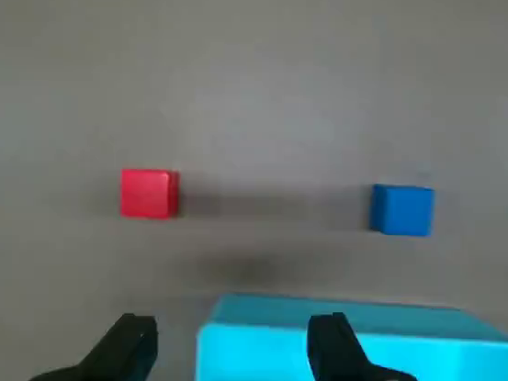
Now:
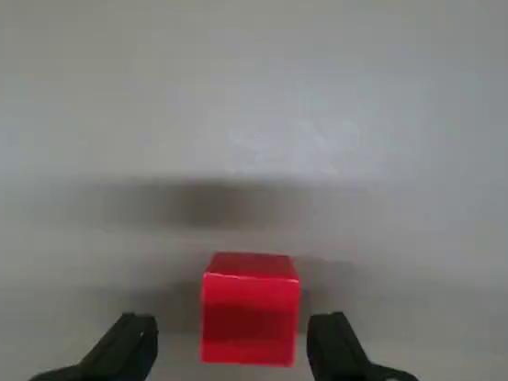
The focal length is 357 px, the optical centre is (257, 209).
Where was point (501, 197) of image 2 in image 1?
[295, 139]
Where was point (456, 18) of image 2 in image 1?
[264, 39]
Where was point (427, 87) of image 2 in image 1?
[250, 77]
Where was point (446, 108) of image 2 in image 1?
[261, 88]
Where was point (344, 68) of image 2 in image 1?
[203, 66]
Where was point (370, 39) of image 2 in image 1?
[217, 50]
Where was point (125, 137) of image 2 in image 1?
[85, 104]
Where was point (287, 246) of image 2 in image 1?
[175, 166]
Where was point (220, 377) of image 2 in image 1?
[140, 242]
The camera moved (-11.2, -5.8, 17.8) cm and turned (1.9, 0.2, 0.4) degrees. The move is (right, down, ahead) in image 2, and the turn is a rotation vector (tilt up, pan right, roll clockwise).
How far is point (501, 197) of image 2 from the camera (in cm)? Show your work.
In image 1: (295, 139)
Lens distortion: small
Without the rotation = (295, 139) rotated by (-1.9, -0.2, -0.4) degrees = (293, 151)
Shift in x = 293 − 501 = -208 px
Pixels from centre = 293 − 257 = 36 px
Depth = (focal length × move right − pixels from centre × move ahead) / shift = (357 × (-11.2) − 36 × 17.8) / (-208) = (-3998.4 − 640.8) / (-208) = -4639.2 / (-208) = 22.3 cm
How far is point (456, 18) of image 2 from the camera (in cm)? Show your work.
In image 1: (264, 39)
Lens distortion: small
Without the rotation = (264, 39) rotated by (-1.9, -0.2, -0.4) degrees = (262, 53)
Shift in x = 262 − 456 = -194 px
Pixels from centre = 262 − 257 = 5 px
Depth = (focal length × move right − pixels from centre × move ahead) / shift = (357 × (-11.2) − 5 × 17.8) / (-194) = (-3998.4 − 89) / (-194) = -4087.4 / (-194) = 21.1 cm
